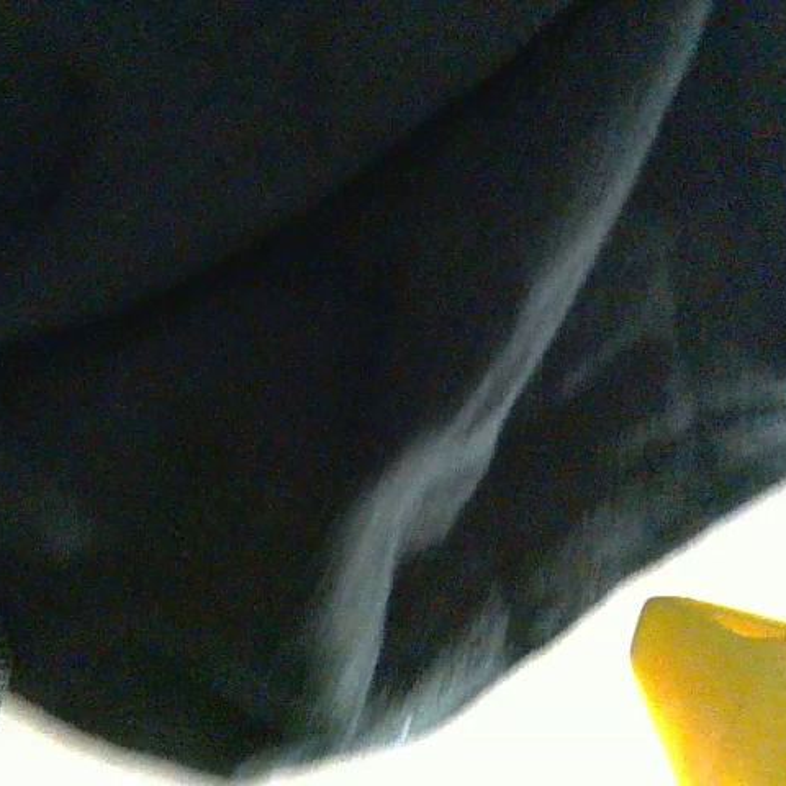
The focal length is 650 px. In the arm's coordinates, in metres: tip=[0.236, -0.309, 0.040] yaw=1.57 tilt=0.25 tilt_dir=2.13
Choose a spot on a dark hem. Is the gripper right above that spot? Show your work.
Dark hem: at (347, 721)
Spot straight below the gripper: (309, 608)
Error right in the image ≈ 0.007 m
Error up in the image ≈ -0.024 m
Image right, in the arm's axes = (cos(yaw), sin(yaw)) = (cos(1.57), sin(1.57)) = (0.001, 1.000)
Image up, in the arm's axes = (-sin(yaw), cos(yaw)) = (-1.000, 0.001)
Move = error right × image right + error up × image up = 0.007 × (0.001, 1.000) + (-0.024) × (-1.000, 0.001) = (0.024, 0.007) m
Goal = tip + move = (0.236, -0.309) + (0.024, 0.007) = (0.260, -0.302) m
Length of the move = √(0.024² + 0.007²) = 0.025 m
Lined up (within 0.02 m)? 0.025 ≥ 0.02, so no
